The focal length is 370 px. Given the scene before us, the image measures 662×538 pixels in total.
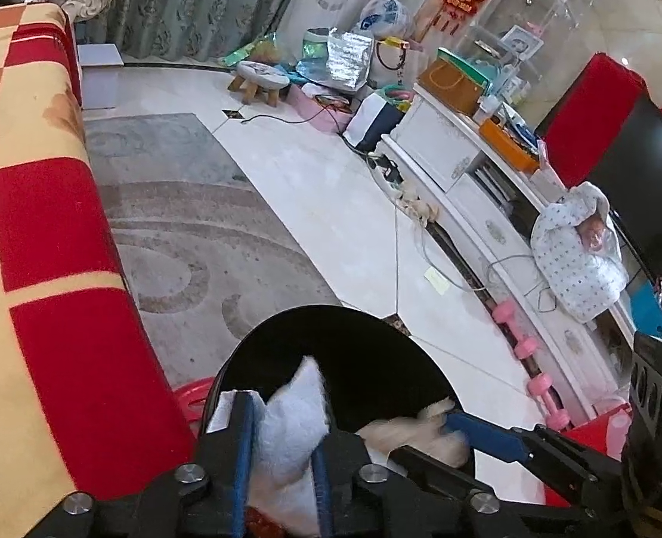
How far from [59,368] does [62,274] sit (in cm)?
5.8

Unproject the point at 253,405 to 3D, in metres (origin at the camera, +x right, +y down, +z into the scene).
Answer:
(-0.023, 0.040, 0.102)

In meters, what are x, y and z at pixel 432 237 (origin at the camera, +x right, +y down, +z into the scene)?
(0.436, -0.143, 1.536)

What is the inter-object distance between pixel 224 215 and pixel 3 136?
2.591ft

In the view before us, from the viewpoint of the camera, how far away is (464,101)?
53.47 inches

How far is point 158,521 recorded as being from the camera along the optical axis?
0.051 meters

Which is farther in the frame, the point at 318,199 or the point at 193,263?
the point at 318,199

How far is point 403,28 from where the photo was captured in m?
1.672

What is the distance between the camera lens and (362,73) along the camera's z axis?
1.727 metres

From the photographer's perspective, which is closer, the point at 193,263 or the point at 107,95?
the point at 193,263

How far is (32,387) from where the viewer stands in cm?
12.2

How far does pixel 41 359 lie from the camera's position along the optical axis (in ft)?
0.433

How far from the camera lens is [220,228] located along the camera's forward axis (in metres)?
0.954

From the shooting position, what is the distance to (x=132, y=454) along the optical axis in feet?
0.426

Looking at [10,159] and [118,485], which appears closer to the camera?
[118,485]

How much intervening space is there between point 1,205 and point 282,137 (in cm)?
143.3

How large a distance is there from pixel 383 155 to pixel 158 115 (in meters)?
1.011

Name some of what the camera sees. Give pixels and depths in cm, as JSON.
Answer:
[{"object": "white tissue", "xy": [292, 433], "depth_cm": 9.8}]
